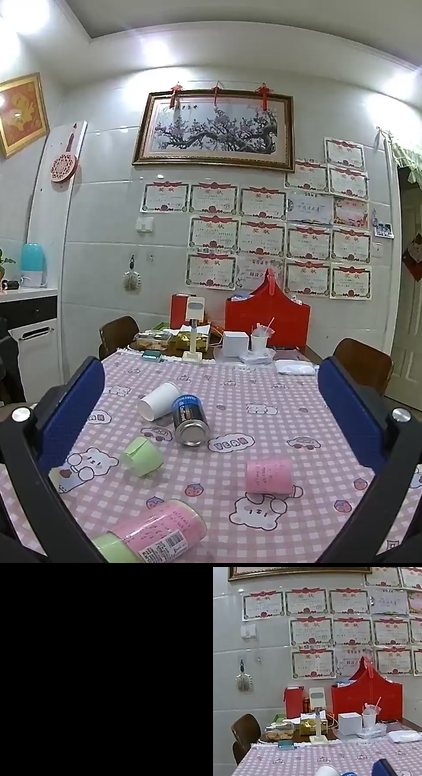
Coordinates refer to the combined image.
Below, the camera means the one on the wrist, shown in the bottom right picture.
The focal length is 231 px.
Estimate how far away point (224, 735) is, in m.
1.540
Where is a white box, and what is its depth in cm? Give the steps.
Pixel: (350, 723)
Opposite edges: (338, 724), (362, 724)
Size in pixels = 362 - 338 = 24 px
Real size ≈ 11.4 cm
Distance = focal length * real size / size in pixels = 231 * 11.4 / 24 = 109.7 cm
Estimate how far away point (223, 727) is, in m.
1.532
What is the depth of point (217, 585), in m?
1.390
